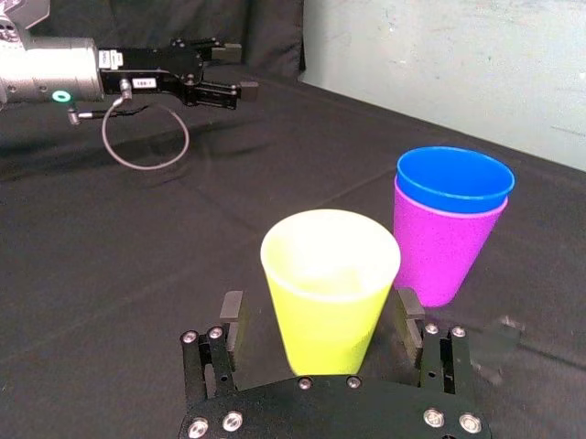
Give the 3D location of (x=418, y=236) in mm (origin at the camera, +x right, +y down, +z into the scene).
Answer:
(71, 6, 207)

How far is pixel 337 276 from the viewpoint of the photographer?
198 millimetres

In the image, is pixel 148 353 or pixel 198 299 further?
pixel 198 299

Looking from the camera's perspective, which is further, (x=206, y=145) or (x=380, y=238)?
(x=206, y=145)

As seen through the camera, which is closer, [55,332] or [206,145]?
[55,332]

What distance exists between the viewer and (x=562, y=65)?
1.935 feet

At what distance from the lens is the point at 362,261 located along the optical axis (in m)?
0.188

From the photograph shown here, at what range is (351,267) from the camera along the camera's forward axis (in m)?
0.194

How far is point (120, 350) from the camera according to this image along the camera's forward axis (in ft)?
0.717

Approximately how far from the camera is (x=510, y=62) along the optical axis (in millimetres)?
649

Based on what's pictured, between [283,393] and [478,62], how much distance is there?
771 mm

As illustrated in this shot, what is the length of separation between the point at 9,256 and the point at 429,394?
329 millimetres

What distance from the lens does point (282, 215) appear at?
1.102 feet

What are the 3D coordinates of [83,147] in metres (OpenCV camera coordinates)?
(-0.276, -0.101, 0.465)

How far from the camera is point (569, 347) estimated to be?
0.216 metres

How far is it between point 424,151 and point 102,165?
367mm

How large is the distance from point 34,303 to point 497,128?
782 mm

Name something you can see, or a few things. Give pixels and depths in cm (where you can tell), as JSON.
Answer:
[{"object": "yellow-green cup", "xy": [330, 293]}, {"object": "blue cup", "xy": [453, 178], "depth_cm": 23.5}]
